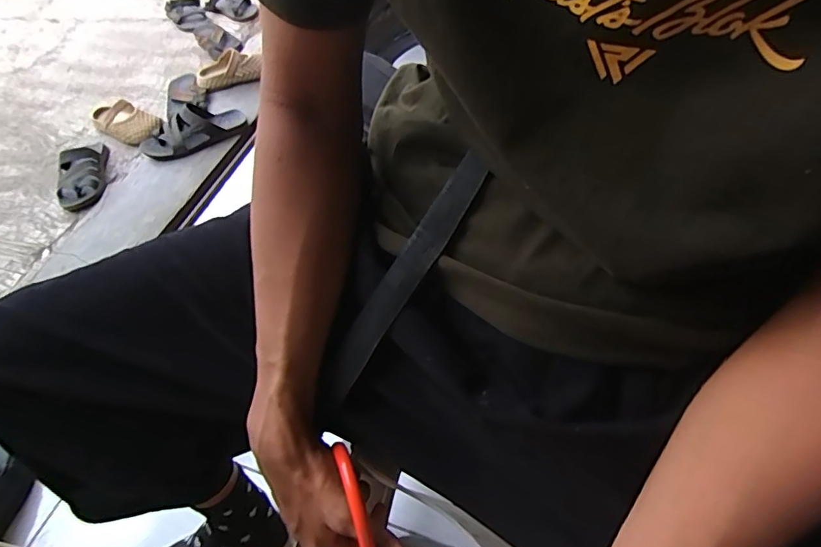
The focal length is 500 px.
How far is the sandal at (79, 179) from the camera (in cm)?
125.6
